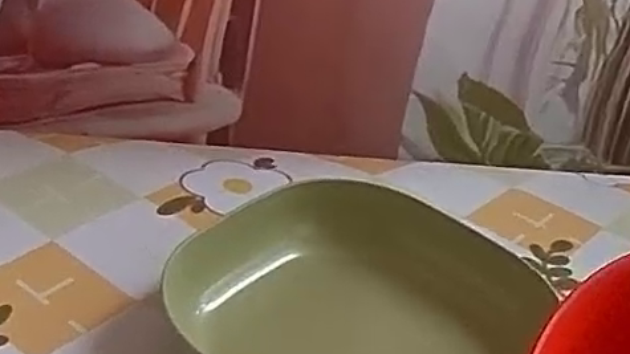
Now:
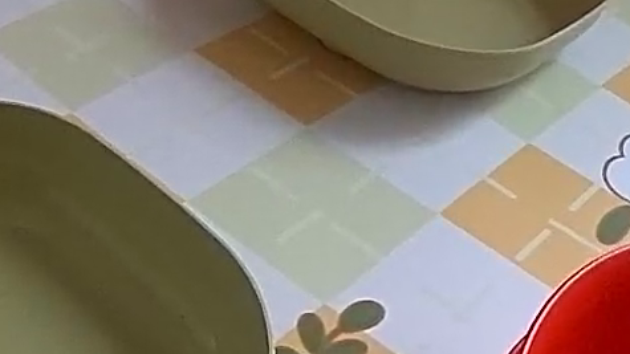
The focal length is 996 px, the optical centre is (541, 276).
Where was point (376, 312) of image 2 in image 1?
out of view
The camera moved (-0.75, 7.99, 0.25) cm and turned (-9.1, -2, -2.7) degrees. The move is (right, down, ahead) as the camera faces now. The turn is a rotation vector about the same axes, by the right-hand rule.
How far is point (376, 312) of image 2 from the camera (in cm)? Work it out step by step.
Match in image 1: out of view, so can't triangulate
Depth by eye ~ 28.0 cm
